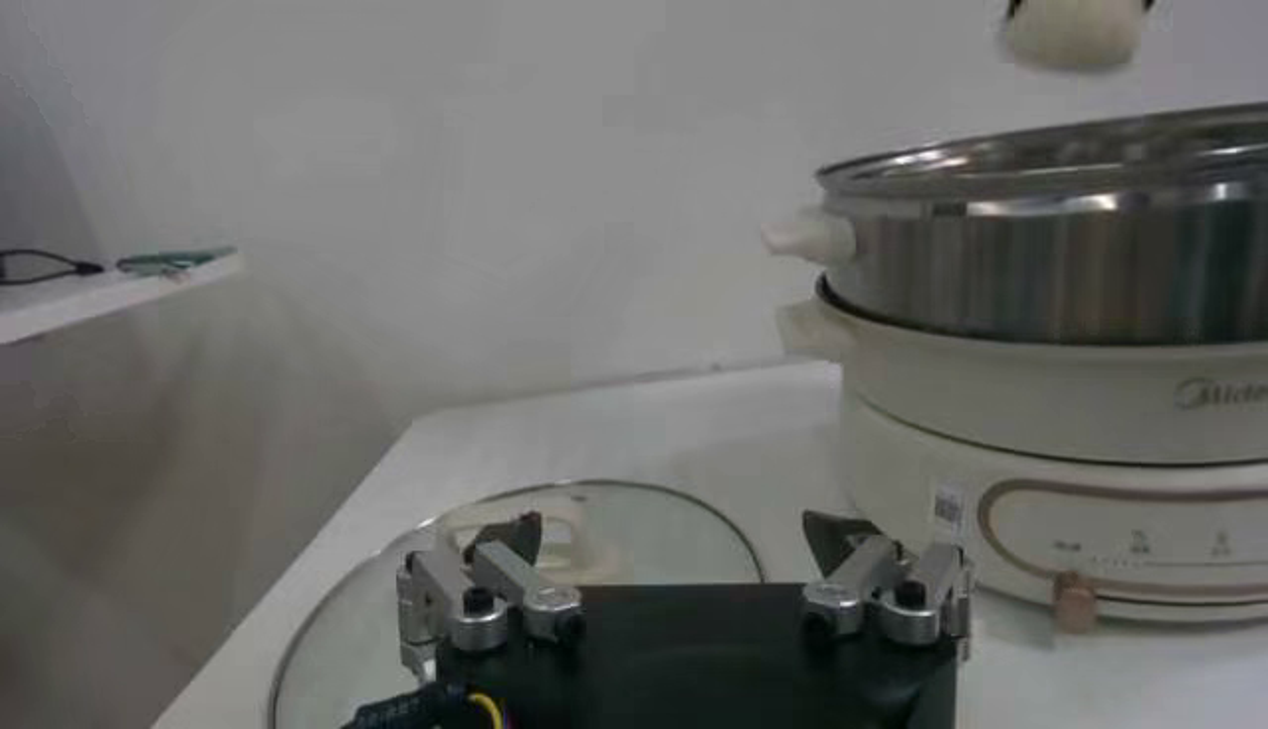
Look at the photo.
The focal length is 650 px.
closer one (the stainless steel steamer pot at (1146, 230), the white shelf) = the stainless steel steamer pot
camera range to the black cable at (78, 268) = 65.6 centimeters
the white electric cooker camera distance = 27.2 centimeters
